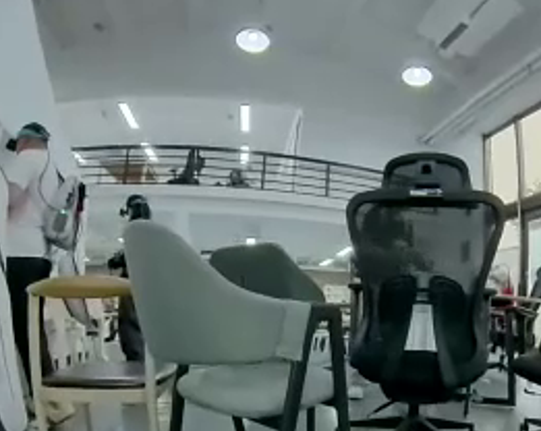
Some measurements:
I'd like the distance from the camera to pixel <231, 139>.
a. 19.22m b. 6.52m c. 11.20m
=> b
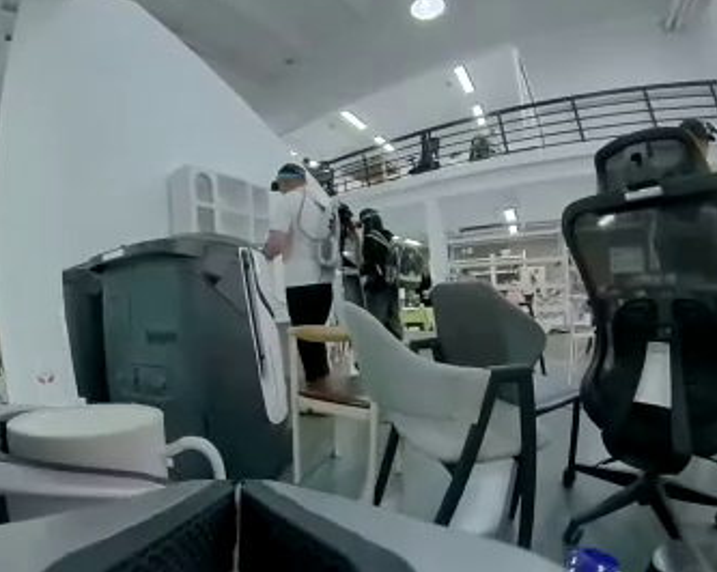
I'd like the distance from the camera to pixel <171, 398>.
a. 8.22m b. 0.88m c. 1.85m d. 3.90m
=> b
